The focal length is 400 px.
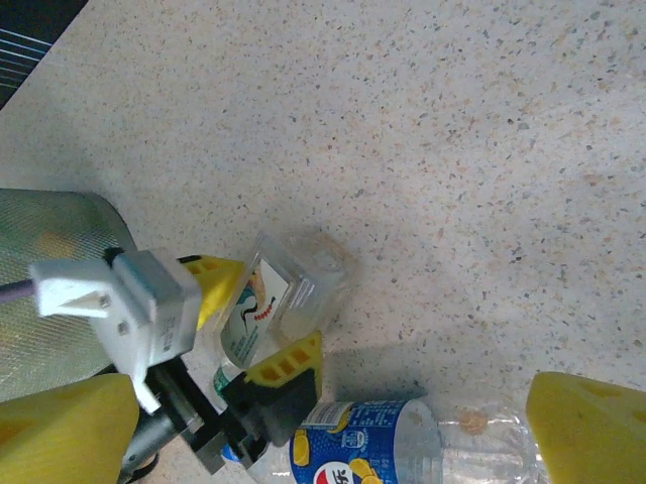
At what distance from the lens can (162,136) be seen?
36.4cm

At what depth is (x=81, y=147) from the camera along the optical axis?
0.445 metres

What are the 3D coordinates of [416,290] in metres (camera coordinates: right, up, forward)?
(0.057, -0.028, 0.246)

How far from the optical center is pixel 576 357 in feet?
0.663

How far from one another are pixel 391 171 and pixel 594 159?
0.106 metres

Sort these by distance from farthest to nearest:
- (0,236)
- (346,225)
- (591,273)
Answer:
(0,236), (346,225), (591,273)

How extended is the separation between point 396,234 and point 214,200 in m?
0.166

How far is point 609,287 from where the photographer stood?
0.626ft

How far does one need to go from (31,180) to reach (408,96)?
1.742ft

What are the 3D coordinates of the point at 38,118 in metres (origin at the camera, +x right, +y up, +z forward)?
(-0.360, 0.161, 0.493)

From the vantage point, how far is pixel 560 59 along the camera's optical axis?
0.624 ft

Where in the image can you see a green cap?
[220, 381]

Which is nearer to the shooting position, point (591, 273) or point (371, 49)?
point (591, 273)

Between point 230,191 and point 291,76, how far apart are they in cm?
10.3

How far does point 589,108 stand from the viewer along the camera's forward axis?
18.6 centimetres

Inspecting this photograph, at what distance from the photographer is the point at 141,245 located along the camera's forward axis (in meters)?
0.402

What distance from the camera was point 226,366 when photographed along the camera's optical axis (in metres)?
0.279
